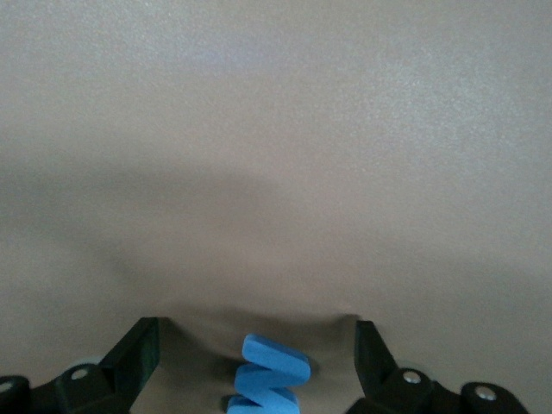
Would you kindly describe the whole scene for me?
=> Two black gripper fingers reach in from the bottom corners, with a bright blue, zigzag-shaped object between them. Behind them is a plain greyish-beige surface with soft shadows, and the rest of the view is empty.
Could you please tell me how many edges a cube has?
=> Twelve edges
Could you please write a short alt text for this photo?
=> A blue object sits between two black gripper fingers against a plain, pale surface.
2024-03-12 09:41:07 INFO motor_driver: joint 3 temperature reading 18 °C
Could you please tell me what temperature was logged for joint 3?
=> The logged temperature for joint 3 was 18 °C.
Is the separation between the blue letter at pixel (x=272, y=372) and the tool tip below 0.043 m? Yes or no?
=> Yes.
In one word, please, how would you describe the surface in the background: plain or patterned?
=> Plain
